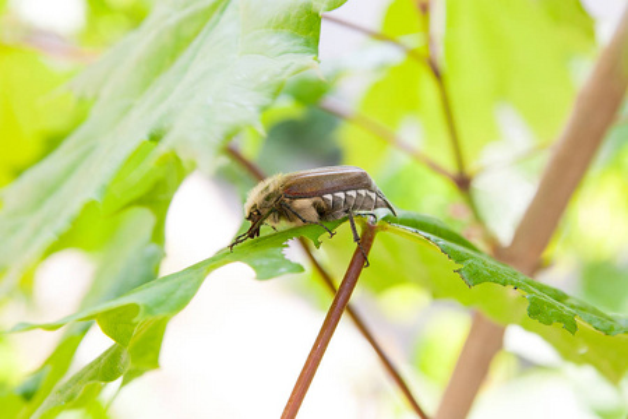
The distance between the lens and the green leaf located at <183, 287> is 16 cm.
The real-world distance between the beetle located at <313, 200> and the green leaf located at <183, 287> is approximately 4 cm.
